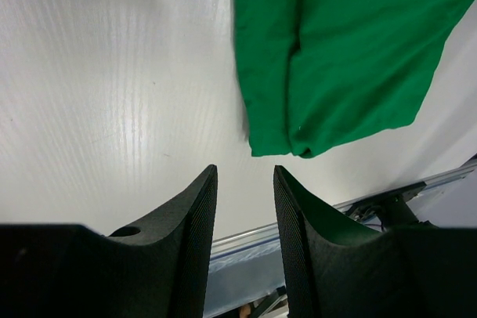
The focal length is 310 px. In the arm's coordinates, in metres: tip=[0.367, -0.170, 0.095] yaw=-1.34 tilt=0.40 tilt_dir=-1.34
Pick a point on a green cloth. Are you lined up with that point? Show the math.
Green cloth: at (345, 23)
Going straight down, the gripper lands at: (195, 68)
Gap right in the picture ≈ 0.094 m
Gap up in the picture ≈ 0.023 m
Picture right, in the arm's axes = (cos(yaw), sin(yaw)) = (cos(-1.34), sin(-1.34)) = (0.229, -0.973)
Picture up, in the arm's axes = (-sin(yaw), cos(yaw)) = (0.973, 0.229)
Move = gap right × picture right + gap up × picture up = 0.094 × (0.229, -0.973) + 0.023 × (0.973, 0.229) = (0.044, -0.086) m
Target = tip + move = (0.367, -0.170) + (0.044, -0.086) = (0.411, -0.256) m
Distance to move = √(0.044² + (-0.086)²) = 0.097 m
Lined up (within 0.02 m)? 0.097 ≥ 0.02, so no
